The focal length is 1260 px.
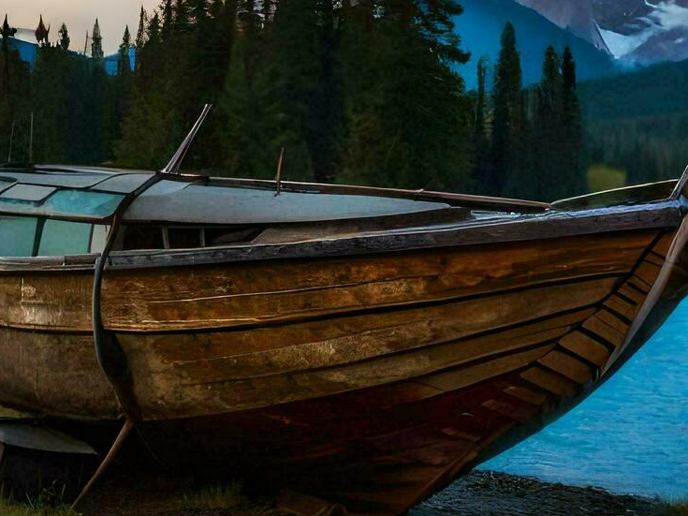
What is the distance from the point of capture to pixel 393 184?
62175 mm

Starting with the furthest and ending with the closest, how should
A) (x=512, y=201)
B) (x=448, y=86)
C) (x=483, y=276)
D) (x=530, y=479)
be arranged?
(x=448, y=86)
(x=530, y=479)
(x=512, y=201)
(x=483, y=276)

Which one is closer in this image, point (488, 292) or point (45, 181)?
point (488, 292)

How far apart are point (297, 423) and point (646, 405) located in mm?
23235

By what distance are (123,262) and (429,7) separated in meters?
58.8

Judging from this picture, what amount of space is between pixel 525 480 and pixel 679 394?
1891 centimetres

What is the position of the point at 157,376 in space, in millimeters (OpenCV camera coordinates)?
(-1523, 975, 10646)

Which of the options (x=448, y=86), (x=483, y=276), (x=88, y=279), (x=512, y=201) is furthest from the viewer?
(x=448, y=86)

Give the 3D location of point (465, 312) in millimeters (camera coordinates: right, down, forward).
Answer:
(894, 399, 9247)

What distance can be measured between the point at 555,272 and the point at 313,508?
133 inches

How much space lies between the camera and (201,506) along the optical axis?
446 inches

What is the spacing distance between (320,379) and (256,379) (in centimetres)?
56

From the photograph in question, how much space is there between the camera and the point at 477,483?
15888mm

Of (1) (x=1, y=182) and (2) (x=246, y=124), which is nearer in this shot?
(1) (x=1, y=182)

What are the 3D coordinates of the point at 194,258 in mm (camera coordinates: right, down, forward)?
(-1148, 4, 9908)

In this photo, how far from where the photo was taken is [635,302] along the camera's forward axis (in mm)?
9178

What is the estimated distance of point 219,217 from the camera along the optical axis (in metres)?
10.8

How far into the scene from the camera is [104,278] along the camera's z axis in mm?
10574

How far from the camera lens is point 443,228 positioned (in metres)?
9.00

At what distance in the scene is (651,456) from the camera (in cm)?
2386

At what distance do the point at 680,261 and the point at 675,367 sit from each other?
3384cm

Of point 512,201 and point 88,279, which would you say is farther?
point 512,201

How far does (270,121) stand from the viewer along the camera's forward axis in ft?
229
